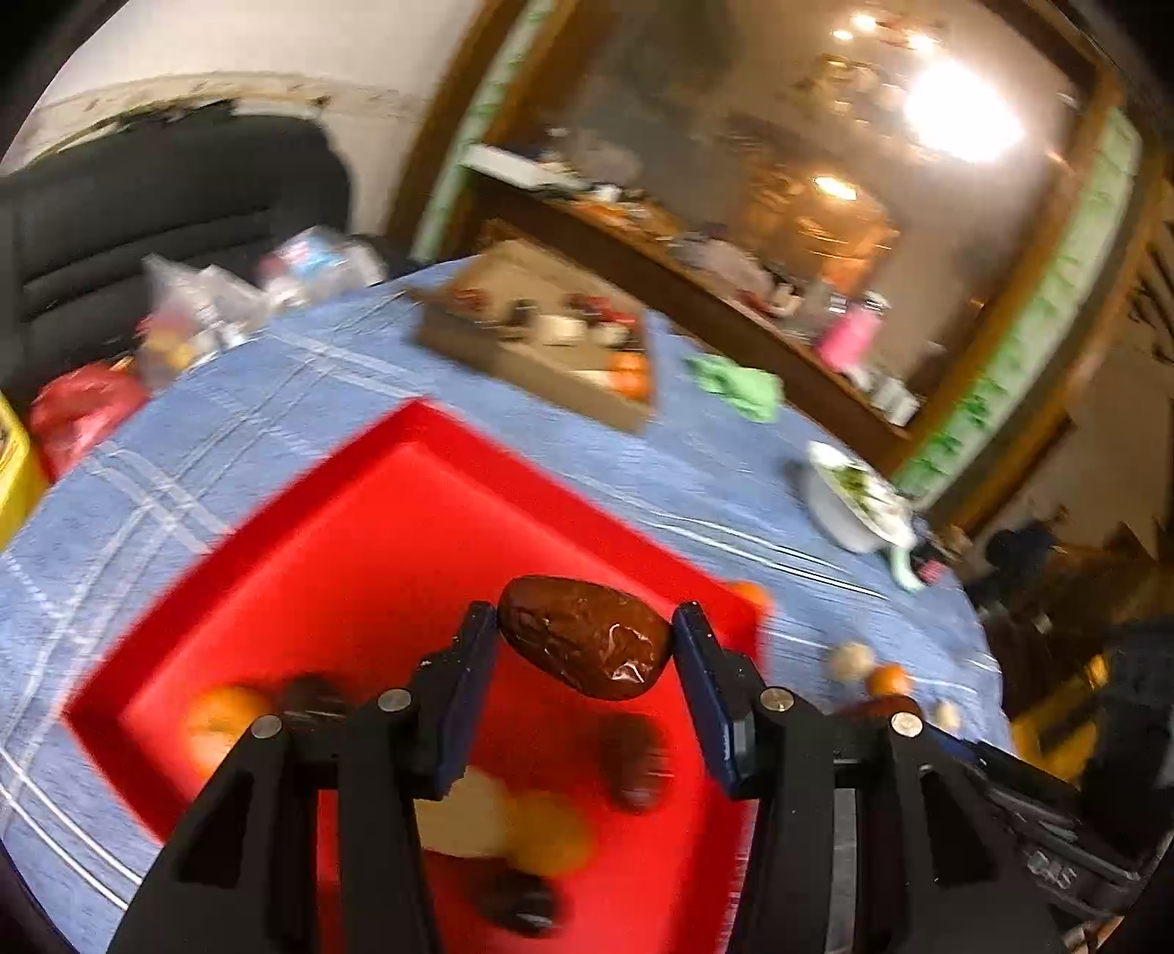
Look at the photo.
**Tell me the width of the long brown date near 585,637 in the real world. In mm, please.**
roughly 28mm

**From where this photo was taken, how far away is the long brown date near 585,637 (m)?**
Roughly 0.108m.

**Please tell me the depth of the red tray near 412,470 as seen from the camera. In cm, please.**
The depth is 23.5cm.

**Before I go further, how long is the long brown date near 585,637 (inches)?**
Maybe 1.9in.

